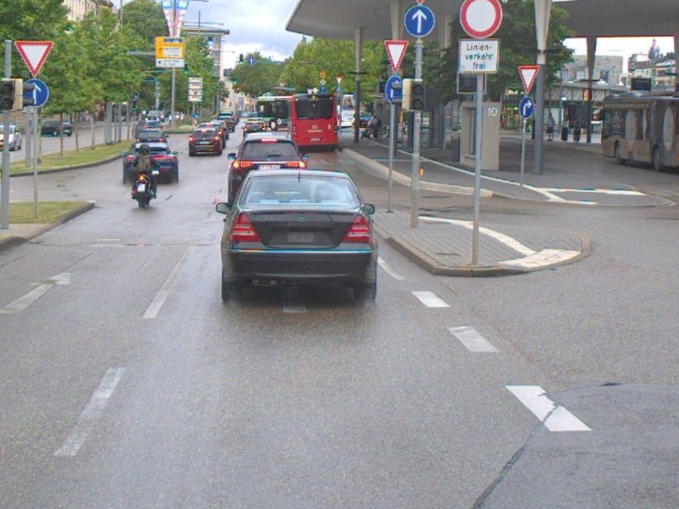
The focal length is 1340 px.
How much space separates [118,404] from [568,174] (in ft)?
130

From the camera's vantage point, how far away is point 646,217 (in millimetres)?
30191

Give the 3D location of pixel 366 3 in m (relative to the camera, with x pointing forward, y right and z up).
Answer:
(65.84, 1.35, 11.84)

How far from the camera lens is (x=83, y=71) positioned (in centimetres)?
6778

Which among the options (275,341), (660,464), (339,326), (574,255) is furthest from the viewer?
(574,255)

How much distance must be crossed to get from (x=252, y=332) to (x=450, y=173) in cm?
3625

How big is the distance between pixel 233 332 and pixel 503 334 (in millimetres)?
2390

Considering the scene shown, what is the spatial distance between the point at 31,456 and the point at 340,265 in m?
6.59

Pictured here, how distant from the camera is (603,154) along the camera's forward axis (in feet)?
222

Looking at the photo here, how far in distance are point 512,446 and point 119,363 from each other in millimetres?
3782

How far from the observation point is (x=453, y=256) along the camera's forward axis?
63.1 feet

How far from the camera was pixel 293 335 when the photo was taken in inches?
471

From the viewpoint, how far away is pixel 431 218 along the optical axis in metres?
29.1

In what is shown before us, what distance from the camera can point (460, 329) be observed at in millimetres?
12255

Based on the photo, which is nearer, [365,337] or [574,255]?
[365,337]

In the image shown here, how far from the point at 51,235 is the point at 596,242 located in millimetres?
9967

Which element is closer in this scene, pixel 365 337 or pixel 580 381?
pixel 580 381

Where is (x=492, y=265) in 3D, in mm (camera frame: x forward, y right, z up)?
(17965, 2027, -134)

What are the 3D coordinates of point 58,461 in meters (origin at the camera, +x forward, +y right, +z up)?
(6.98, -1.46, -1.02)

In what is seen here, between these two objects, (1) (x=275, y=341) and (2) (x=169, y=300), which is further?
(2) (x=169, y=300)

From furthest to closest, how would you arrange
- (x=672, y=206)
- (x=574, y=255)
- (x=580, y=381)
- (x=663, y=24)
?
(x=663, y=24) → (x=672, y=206) → (x=574, y=255) → (x=580, y=381)

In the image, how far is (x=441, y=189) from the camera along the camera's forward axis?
40.7m

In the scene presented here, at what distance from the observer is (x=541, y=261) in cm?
1933
